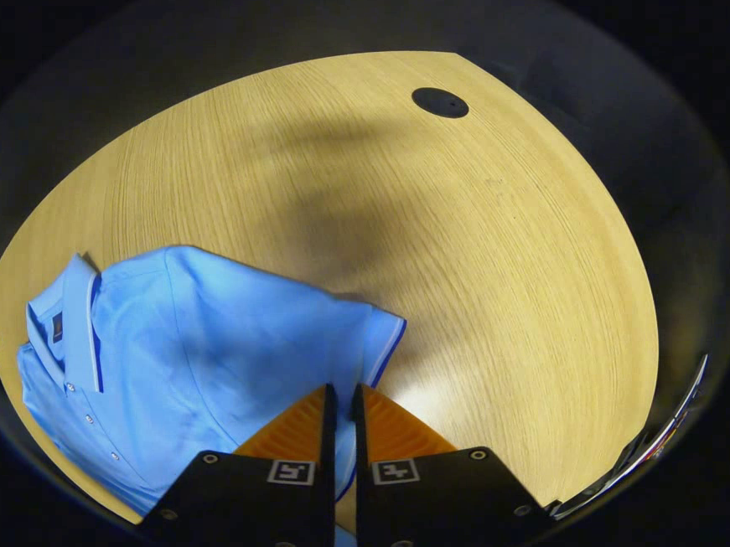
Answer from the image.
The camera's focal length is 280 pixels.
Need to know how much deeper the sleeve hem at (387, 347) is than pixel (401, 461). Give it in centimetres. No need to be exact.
The gap is 7 cm.
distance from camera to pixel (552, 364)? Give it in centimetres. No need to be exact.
Estimated at 15 cm.
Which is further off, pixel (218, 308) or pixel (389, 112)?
Pixel (389, 112) sits farther back.
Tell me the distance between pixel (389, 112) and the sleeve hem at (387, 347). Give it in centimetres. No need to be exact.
Close to 20 cm.
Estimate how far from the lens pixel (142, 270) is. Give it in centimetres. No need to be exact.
About 13 cm.
